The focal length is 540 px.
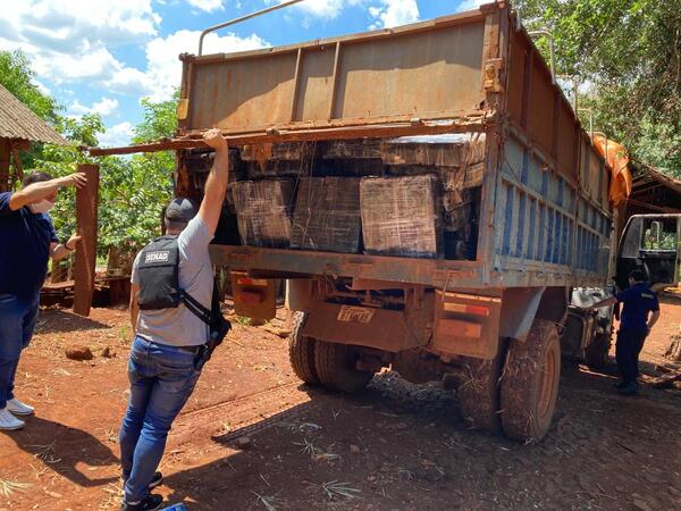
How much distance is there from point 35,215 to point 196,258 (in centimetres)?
164

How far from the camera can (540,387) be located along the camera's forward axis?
4320 mm

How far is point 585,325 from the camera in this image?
638cm

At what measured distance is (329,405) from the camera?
4.82 m

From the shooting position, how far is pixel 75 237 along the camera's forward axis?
375 cm

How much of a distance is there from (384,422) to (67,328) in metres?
4.23

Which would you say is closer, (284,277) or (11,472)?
(11,472)

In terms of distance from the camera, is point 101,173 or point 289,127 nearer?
point 289,127

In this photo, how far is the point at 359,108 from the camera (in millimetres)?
3568

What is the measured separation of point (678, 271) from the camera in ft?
25.3

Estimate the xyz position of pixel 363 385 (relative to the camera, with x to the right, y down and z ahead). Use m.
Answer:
(0.23, 1.29, 5.40)

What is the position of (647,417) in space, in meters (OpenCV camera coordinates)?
(3.12, 1.64, 5.52)

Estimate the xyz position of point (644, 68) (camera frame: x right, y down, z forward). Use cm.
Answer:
(435, -267, 778)

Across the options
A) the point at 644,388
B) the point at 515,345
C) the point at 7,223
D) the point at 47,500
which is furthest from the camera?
the point at 644,388

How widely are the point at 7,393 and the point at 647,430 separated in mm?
5386

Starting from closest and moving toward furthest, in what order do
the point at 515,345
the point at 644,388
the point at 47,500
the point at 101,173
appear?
1. the point at 47,500
2. the point at 515,345
3. the point at 644,388
4. the point at 101,173

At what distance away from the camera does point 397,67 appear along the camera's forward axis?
3465mm

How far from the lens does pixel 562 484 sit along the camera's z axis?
145 inches

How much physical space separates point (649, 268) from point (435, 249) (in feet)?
20.4

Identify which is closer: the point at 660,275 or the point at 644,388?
the point at 644,388

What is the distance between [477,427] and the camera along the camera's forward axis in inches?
170

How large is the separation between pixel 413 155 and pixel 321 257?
35.5 inches

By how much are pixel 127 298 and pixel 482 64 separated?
6871 mm
